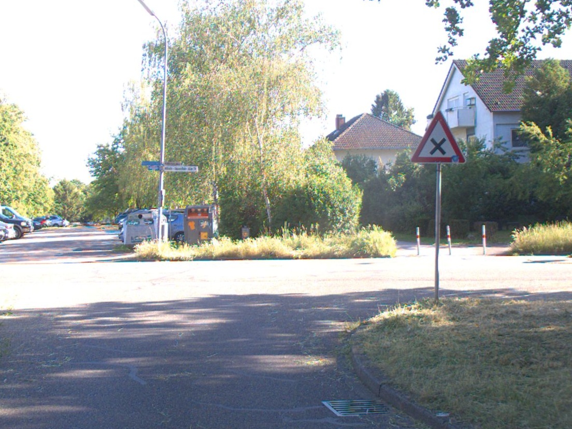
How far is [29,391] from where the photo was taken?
7529mm

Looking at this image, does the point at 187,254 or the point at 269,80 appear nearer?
the point at 187,254

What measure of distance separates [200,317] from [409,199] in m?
34.1

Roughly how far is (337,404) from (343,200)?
27604 mm

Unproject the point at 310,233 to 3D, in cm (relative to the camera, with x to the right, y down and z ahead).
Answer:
(105, 78, 3560)

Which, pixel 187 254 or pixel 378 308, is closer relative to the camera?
pixel 378 308

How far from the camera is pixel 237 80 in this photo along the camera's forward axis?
116 ft

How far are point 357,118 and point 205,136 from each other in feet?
117

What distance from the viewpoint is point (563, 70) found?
48.3 meters

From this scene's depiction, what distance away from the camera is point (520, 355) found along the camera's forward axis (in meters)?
7.98

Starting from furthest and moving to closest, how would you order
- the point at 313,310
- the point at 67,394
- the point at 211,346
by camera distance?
1. the point at 313,310
2. the point at 211,346
3. the point at 67,394

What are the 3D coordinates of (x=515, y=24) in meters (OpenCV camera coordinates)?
(3.69, -2.92, 13.68)

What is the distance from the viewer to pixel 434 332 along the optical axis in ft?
31.1

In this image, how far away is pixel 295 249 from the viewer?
2980 centimetres

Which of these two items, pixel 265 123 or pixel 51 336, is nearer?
pixel 51 336

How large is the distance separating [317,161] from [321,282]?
20.0 m

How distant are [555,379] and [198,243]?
27970 mm

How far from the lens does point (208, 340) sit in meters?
10.5

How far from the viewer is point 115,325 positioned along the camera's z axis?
1201 centimetres

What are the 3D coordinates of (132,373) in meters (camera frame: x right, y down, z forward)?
(-1.56, 1.54, 8.45)

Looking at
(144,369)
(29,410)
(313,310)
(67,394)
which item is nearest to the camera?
(29,410)

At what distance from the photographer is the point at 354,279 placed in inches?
732

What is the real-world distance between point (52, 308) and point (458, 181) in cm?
2551
